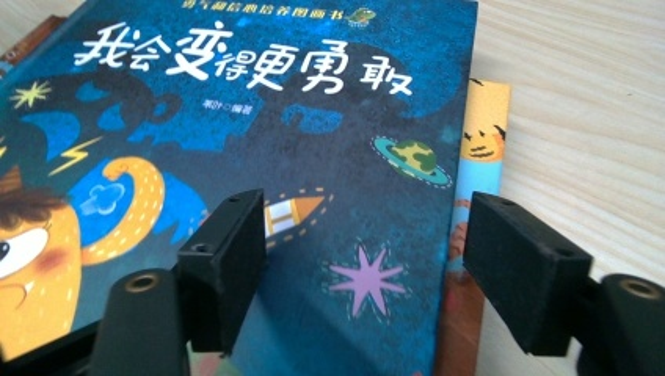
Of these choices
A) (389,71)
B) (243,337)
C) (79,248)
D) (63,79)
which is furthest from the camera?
(63,79)

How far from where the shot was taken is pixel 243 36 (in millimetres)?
166

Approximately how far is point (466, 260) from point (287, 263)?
0.05 metres

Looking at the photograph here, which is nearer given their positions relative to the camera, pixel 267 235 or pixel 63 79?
pixel 267 235

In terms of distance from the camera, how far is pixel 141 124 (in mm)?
142

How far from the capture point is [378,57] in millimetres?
144

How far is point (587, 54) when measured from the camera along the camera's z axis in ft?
0.61

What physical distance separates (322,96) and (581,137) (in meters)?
0.12

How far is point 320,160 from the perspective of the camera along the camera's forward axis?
0.11m

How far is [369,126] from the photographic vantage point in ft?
0.38

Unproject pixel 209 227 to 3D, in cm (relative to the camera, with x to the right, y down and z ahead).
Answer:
(-2.6, 0.8, 7.2)

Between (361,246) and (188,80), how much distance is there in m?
0.12

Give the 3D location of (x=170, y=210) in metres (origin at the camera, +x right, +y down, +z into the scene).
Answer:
(-0.056, 0.008, 0.119)

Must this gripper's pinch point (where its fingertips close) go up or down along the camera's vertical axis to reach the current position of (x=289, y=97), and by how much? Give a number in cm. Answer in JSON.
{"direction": "up", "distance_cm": 4.4}

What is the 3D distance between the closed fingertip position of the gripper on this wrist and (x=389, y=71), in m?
0.06

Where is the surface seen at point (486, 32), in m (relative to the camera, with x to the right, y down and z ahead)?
(0.094, -0.095, 0.204)

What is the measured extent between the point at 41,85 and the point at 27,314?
0.374 ft

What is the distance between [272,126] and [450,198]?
0.07m

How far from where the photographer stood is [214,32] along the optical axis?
170mm

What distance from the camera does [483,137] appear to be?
0.433ft

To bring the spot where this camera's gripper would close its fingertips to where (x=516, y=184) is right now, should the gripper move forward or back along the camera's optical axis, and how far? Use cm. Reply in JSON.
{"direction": "forward", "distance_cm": 4.0}

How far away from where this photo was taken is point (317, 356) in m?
0.08

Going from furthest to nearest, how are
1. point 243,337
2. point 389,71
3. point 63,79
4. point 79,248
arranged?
point 63,79 > point 389,71 > point 79,248 > point 243,337

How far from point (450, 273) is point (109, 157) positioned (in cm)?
13.3

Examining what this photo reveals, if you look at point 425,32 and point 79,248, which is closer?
point 79,248

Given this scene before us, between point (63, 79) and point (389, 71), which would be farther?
point (63, 79)

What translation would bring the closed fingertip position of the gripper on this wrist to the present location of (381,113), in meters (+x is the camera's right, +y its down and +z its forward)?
(0.009, -0.035, 0.008)
